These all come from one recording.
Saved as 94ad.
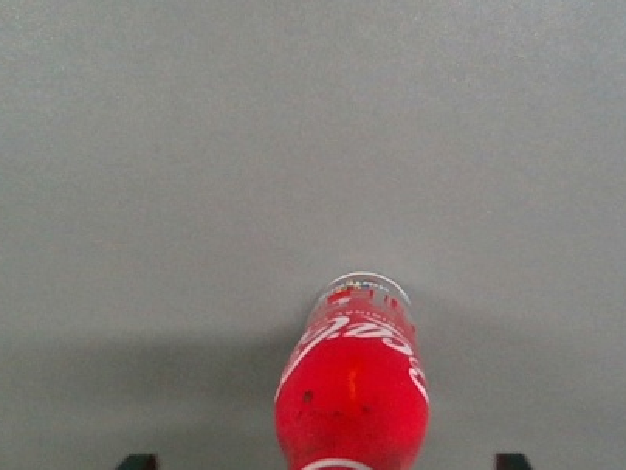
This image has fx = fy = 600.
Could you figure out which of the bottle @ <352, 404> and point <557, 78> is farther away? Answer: point <557, 78>
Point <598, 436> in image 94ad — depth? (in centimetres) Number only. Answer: 30.1
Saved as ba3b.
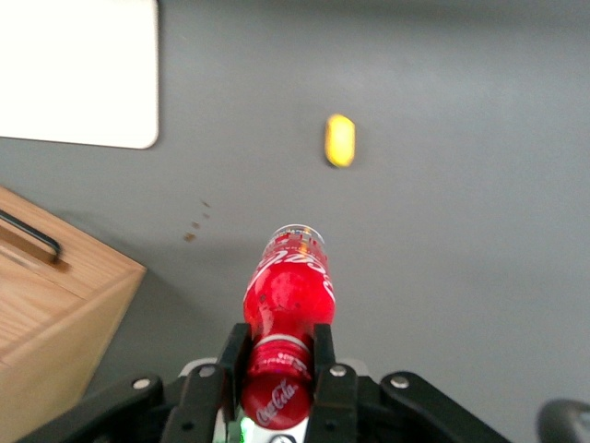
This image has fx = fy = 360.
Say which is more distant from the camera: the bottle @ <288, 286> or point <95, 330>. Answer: point <95, 330>
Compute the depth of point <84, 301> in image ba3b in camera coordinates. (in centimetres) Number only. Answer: 52.2
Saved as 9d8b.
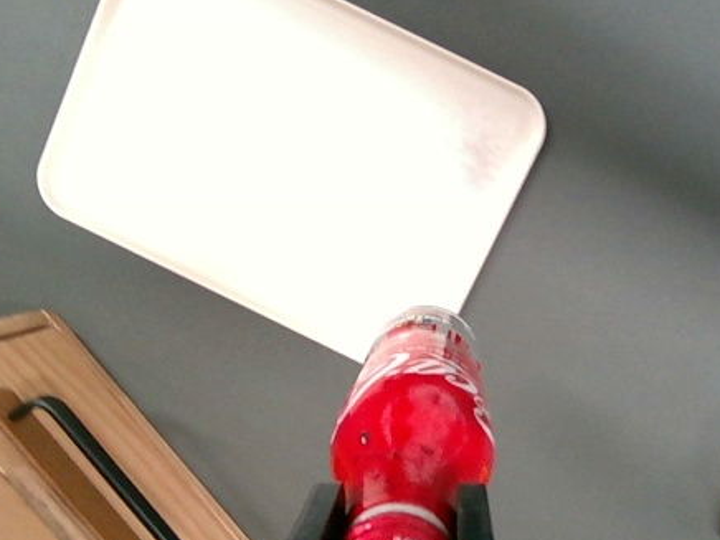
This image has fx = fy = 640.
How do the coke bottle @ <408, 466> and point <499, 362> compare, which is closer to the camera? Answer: coke bottle @ <408, 466>
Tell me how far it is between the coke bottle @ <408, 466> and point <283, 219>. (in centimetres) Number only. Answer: 43.2
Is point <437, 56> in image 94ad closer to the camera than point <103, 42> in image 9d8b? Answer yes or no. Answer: yes
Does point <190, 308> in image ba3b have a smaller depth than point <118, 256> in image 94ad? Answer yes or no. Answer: no
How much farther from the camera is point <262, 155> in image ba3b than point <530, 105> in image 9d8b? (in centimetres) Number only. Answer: 11.3
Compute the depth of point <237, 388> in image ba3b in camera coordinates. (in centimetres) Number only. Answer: 13.1
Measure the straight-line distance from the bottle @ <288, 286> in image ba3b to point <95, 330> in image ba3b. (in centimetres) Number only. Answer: 56.2
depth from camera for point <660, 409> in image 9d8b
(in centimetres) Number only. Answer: 53.2
